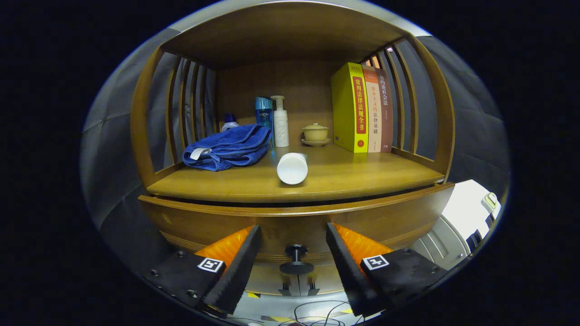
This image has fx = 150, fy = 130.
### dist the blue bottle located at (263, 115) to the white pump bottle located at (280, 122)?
Going straight from the blue bottle located at (263, 115) to the white pump bottle located at (280, 122) covers 5.9 centimetres.

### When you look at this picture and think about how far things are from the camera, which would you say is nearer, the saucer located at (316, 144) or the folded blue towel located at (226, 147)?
In the comparison between the saucer located at (316, 144) and the folded blue towel located at (226, 147), the closer to the camera is the folded blue towel.

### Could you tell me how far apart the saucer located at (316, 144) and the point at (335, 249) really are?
The estimated distance from the point at (335, 249) to the saucer located at (316, 144) is 36.7 centimetres.

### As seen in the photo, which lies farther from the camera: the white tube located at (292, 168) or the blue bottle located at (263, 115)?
Looking at the white tube located at (292, 168) and the blue bottle located at (263, 115), the one further back is the blue bottle.

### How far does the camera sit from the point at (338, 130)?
The range from the camera to the point at (338, 130) is 44.4 centimetres.

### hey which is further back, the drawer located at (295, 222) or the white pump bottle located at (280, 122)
As for the drawer located at (295, 222) and the white pump bottle located at (280, 122), the farther away is the white pump bottle.

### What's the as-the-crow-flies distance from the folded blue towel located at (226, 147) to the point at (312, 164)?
Between the folded blue towel located at (226, 147) and the point at (312, 164), the distance is 17.0 centimetres.

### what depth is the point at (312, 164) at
From the viewpoint of this photo, the point at (312, 164) is 27.3 centimetres away.

